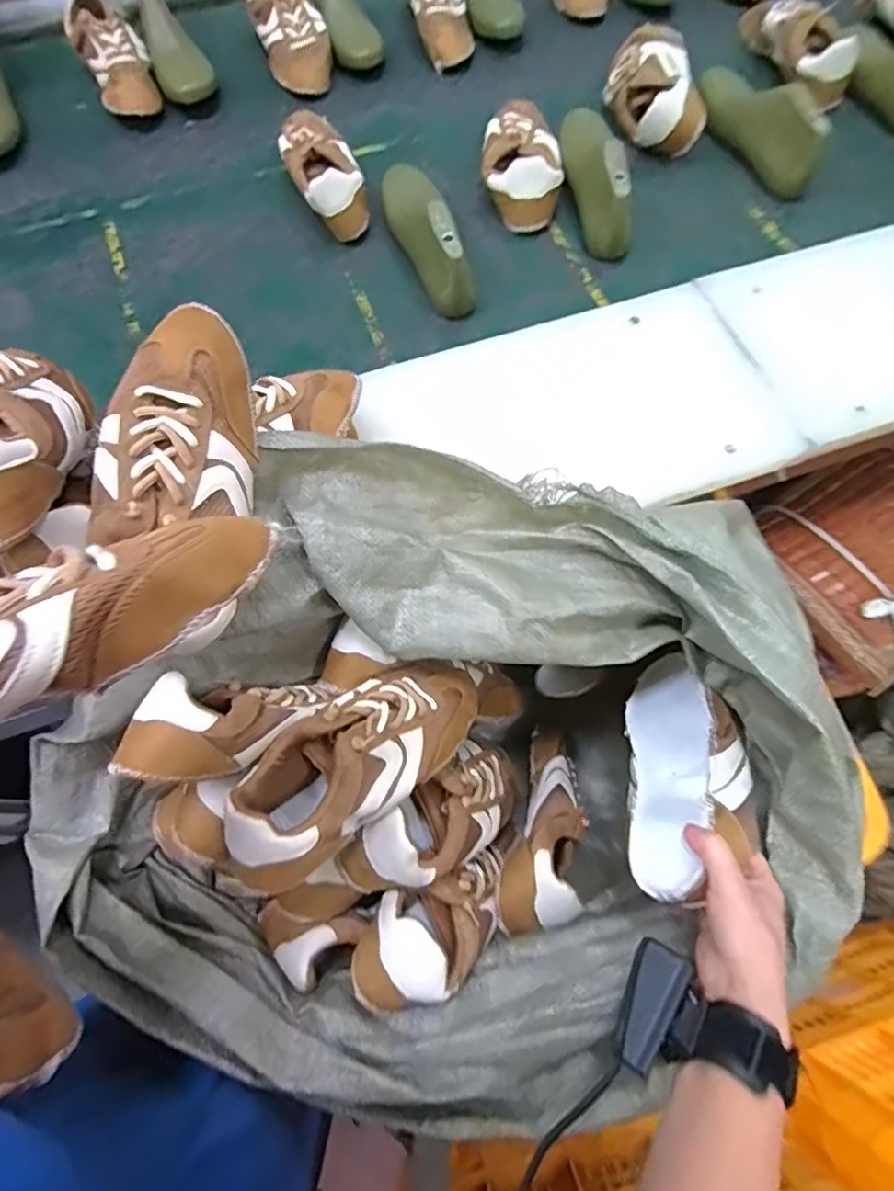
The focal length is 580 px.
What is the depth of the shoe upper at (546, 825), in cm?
58.8
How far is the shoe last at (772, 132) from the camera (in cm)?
77.9
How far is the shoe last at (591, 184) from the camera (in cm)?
74.0
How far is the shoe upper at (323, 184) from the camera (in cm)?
76.5
